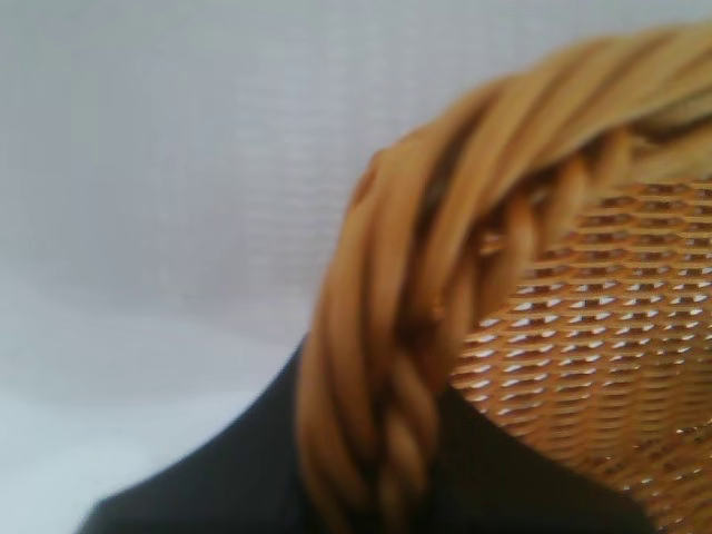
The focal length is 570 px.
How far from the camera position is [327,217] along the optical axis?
20.3 centimetres

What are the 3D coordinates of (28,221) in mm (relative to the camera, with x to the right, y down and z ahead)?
(-100, -9, 173)

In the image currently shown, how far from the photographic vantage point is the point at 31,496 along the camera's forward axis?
0.209 meters

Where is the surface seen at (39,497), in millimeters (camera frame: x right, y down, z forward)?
(-117, 89, 210)

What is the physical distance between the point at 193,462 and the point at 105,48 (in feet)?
0.439

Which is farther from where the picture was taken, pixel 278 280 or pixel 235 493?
pixel 278 280

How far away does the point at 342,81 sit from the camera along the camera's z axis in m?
0.187

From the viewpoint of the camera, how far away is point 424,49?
0.190m

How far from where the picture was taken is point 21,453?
0.201 metres

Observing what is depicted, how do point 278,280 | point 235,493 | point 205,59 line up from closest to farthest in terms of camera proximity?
point 235,493 < point 205,59 < point 278,280

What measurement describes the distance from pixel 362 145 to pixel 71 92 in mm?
89

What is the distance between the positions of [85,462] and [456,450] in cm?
18.5

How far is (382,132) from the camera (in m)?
0.197

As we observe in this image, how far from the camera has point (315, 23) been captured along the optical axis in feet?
0.583

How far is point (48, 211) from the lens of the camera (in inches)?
6.84

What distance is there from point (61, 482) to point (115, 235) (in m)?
0.098

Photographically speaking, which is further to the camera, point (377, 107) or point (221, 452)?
point (377, 107)

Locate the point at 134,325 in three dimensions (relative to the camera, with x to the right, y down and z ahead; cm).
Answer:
(-7.8, 2.5, 19.6)

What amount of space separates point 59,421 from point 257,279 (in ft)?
0.274

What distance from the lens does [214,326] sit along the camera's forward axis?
206 mm

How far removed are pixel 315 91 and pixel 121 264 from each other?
0.275ft

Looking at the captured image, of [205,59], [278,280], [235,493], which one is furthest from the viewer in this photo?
[278,280]
